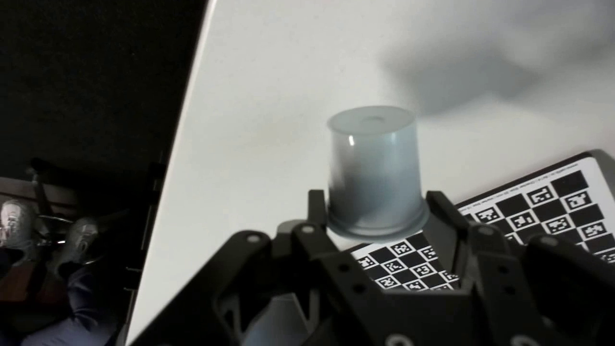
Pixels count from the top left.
Grasp planning: width of the small translucent white cup? Measure in inches. Answer in JSON.
=> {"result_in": 1.5}
For my depth test, please say which of the checkerboard and the small translucent white cup is the farther object. Answer in JSON.
=> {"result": "checkerboard"}
How much length does the small translucent white cup have? Measure in inches. Answer in JSON.
=> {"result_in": 2.4}
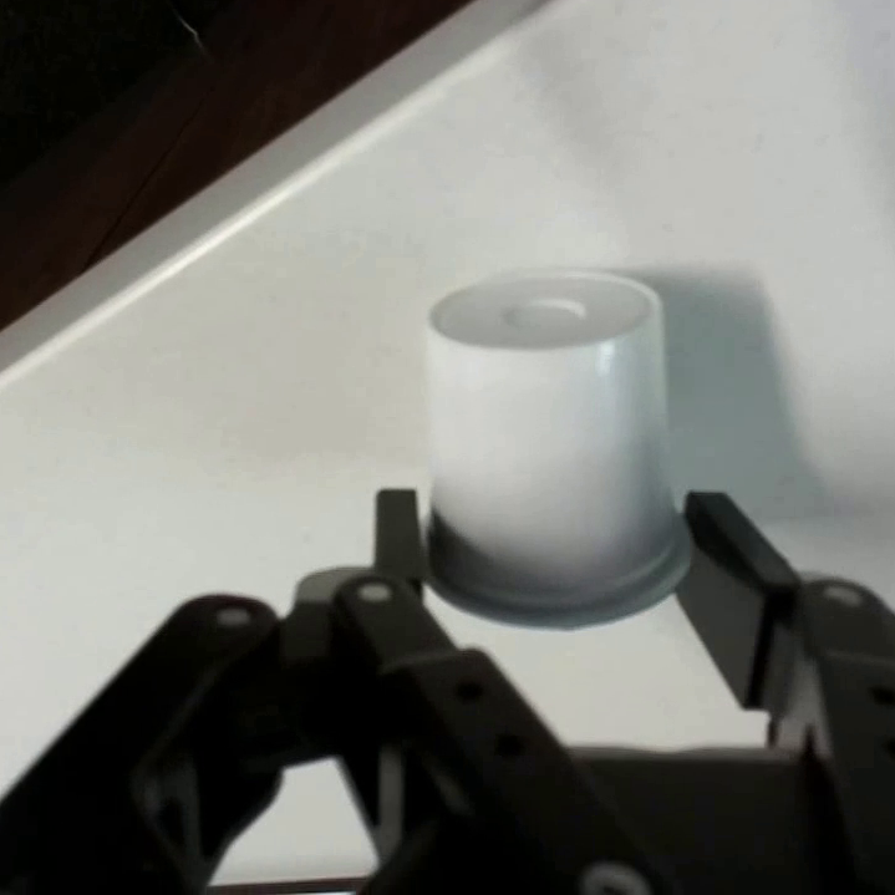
Grasp planning: width of the small white cup? Measure in inches. Answer in JSON.
=> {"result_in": 1.5}
For my depth test, please say which of the small white cup and the white counter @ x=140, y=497 is the farther object. Answer in JSON.
=> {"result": "white counter"}
How much length does the small white cup have? Measure in inches. Answer in JSON.
=> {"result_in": 2.4}
